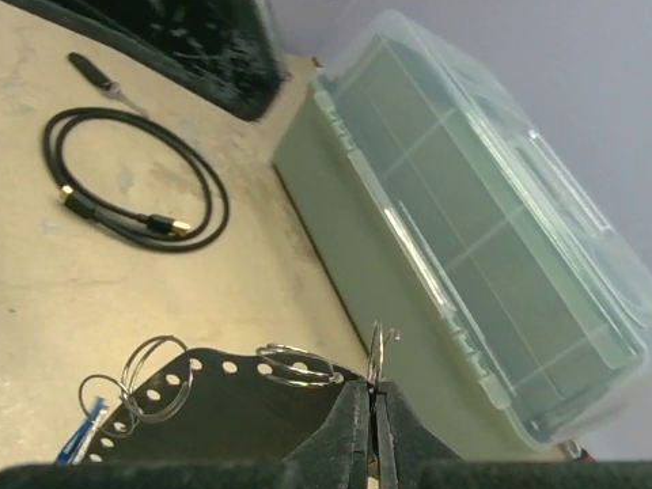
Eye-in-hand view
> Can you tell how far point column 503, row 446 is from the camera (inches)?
17.1 in.
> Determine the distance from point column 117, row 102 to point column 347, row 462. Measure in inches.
21.9 in.
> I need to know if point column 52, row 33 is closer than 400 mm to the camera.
No.
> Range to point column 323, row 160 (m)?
0.594 m.
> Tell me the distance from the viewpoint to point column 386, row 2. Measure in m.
0.905 m.
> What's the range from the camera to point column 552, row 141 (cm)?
74.8 cm.
